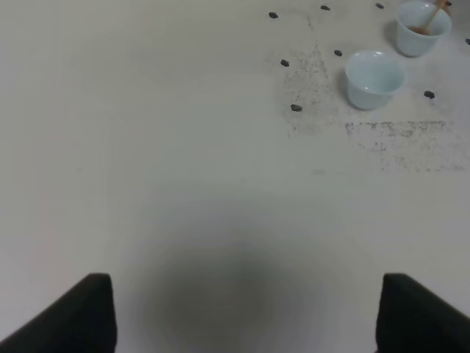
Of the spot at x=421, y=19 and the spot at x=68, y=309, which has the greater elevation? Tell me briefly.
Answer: The spot at x=68, y=309 is higher.
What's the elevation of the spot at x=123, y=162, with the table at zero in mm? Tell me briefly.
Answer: Its height is 0 millimetres.
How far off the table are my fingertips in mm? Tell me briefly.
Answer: The tips are 195 millimetres up.
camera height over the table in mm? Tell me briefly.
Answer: The camera is at 314 millimetres.
